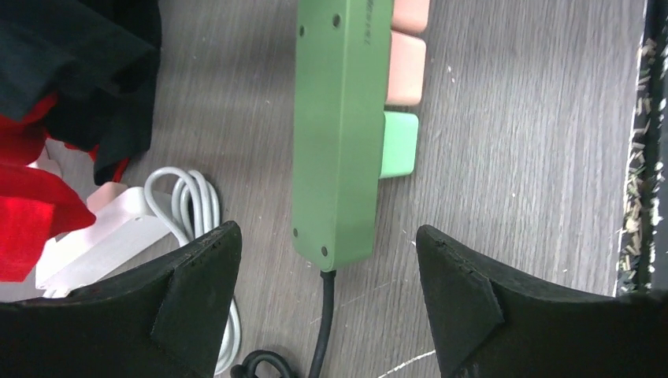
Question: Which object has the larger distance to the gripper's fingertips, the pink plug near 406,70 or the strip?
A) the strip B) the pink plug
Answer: B

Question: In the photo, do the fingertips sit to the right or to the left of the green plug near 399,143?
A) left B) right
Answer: A

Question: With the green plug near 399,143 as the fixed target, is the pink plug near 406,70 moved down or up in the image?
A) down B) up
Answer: A

